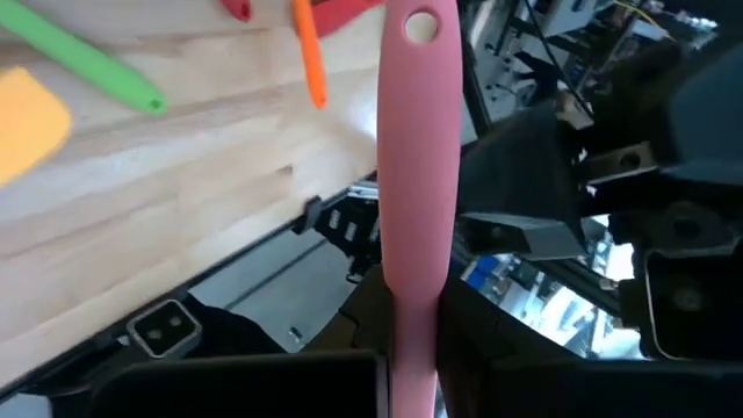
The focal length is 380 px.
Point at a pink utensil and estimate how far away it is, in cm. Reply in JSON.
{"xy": [419, 110], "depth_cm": 7.9}
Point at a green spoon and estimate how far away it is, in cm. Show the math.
Pixel: (84, 59)
Edge pixels: (73, 72), (89, 45)
Size in pixels = sqrt((89 - 73)**2 + (72 - 45)**2) = 31 px
Real size ~ 1.5 cm
Distance = focal length * real size / size in pixels = 380 * 1.5 / 31 = 18.4 cm
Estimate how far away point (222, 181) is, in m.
0.328
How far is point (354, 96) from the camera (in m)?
0.427
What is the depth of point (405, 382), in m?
0.097
